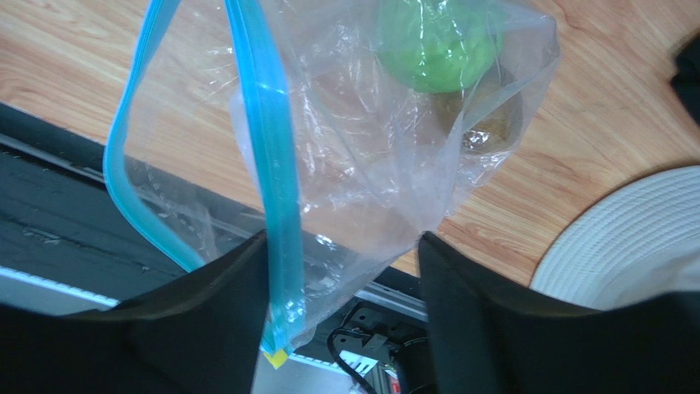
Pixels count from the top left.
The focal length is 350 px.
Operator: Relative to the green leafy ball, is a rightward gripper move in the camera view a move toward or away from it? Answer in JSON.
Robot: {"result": "toward"}
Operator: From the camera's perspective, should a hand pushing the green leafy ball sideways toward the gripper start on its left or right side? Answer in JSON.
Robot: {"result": "right"}
